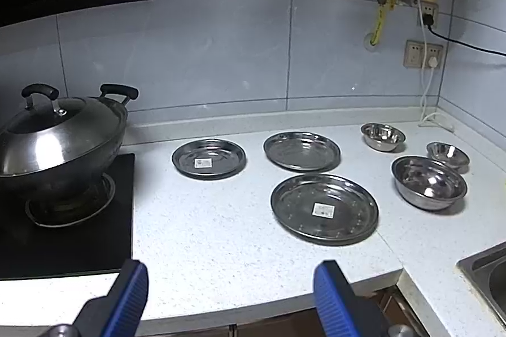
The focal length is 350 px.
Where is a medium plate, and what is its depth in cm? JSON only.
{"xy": [301, 151], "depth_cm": 90.7}
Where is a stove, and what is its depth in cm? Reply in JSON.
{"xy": [11, 234], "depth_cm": 62.1}
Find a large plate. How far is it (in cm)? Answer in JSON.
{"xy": [325, 210], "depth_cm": 70.1}
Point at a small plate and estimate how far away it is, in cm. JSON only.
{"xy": [209, 158], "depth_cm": 88.1}
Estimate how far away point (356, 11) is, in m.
0.91
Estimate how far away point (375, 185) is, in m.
0.78
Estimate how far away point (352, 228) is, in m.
0.65
